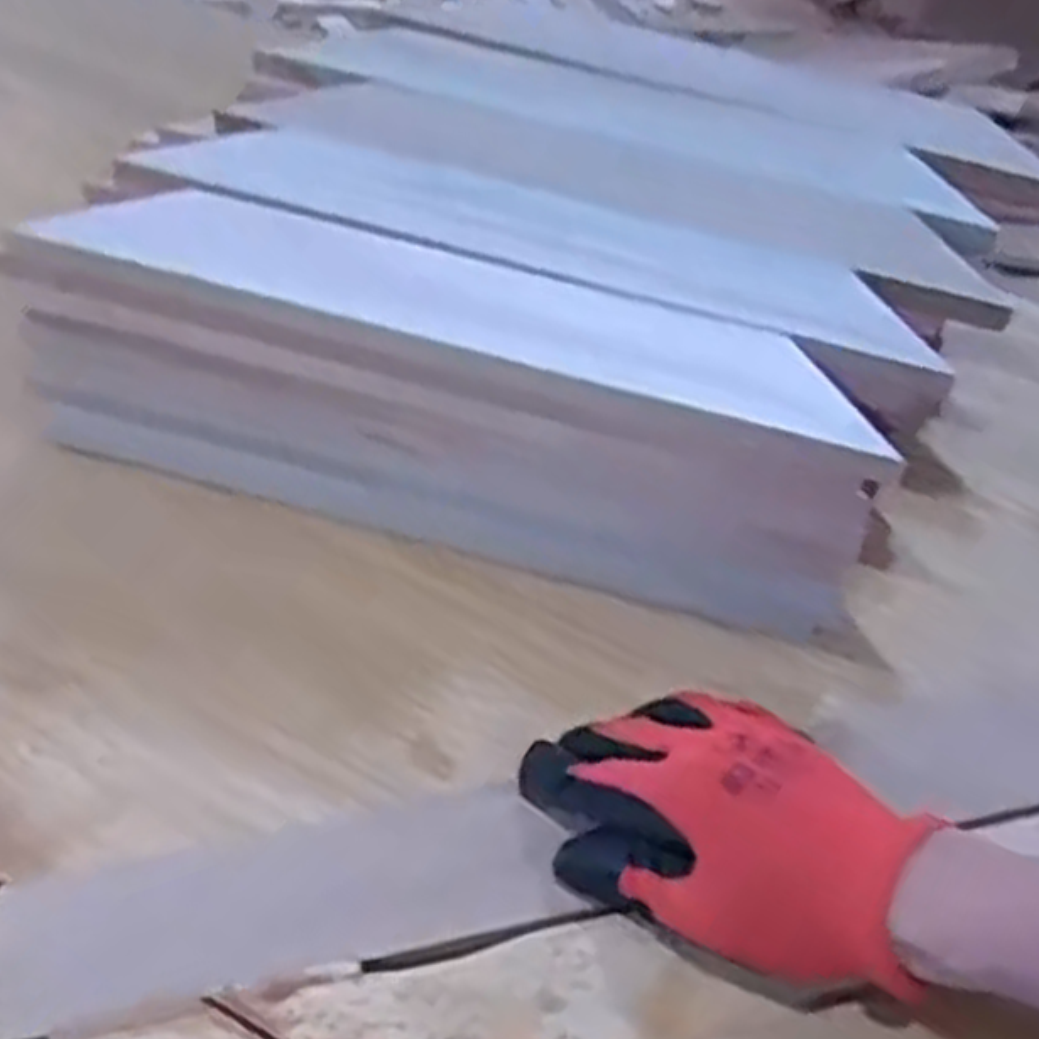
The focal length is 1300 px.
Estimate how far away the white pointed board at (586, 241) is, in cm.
58.8
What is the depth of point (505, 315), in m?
0.544
